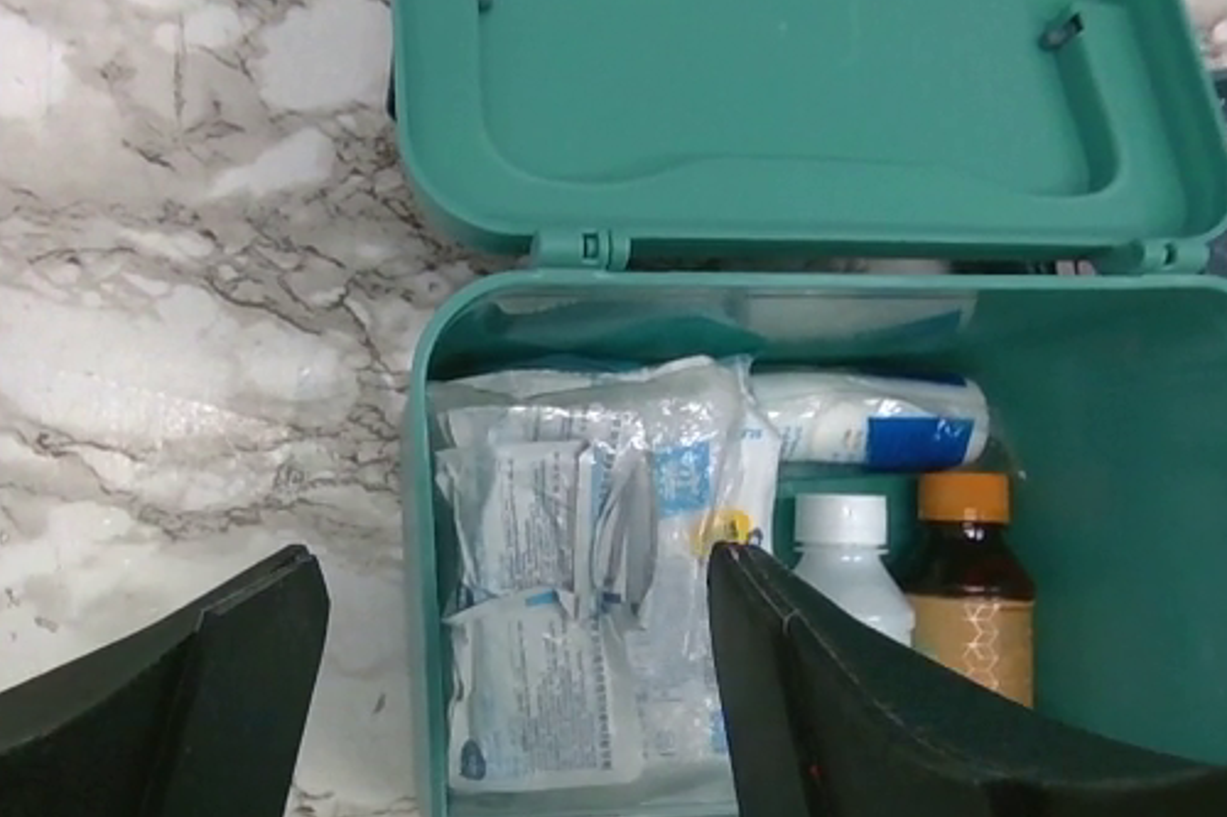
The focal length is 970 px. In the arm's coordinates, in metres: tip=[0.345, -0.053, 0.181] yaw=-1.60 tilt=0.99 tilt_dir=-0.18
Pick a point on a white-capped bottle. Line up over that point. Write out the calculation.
White-capped bottle: at (842, 528)
Where the gripper would land: (448, 556)
Gap right in the picture ≈ 0.127 m
Gap up in the picture ≈ 0.007 m
Picture right, in the arm's axes = (cos(yaw), sin(yaw)) = (cos(-1.60), sin(-1.60)) = (-0.029, -1.000)
Picture up, in the arm's axes = (-sin(yaw), cos(yaw)) = (1.000, -0.029)
Move = gap right · picture right + gap up · picture up = 0.127 · (-0.029, -1.000) + 0.007 · (1.000, -0.029) = (0.003, -0.127) m
Goal = tip + move = (0.345, -0.053) + (0.003, -0.127) = (0.348, -0.180) m
Distance to move = √(0.003² + (-0.127)²) = 0.127 m
Lined up before the move (within 0.02 m)? 0.127 ≥ 0.02, so no
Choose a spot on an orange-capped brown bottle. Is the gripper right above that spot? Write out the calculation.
Orange-capped brown bottle: at (970, 590)
Where the gripper would land: (448, 556)
Gap right in the picture ≈ 0.168 m
Gap up in the picture ≈ -0.013 m
Picture right, in the arm's axes = (cos(yaw), sin(yaw)) = (cos(-1.60), sin(-1.60)) = (-0.029, -1.000)
Picture up, in the arm's axes = (-sin(yaw), cos(yaw)) = (1.000, -0.029)
Move = gap right · picture right + gap up · picture up = 0.168 · (-0.029, -1.000) + (-0.013) · (1.000, -0.029) = (-0.018, -0.168) m
Goal = tip + move = (0.345, -0.053) + (-0.018, -0.168) = (0.327, -0.221) m
Distance to move = √((-0.018)² + (-0.168)²) = 0.169 m
Lined up (within 0.02 m)? 0.169 ≥ 0.02, so no
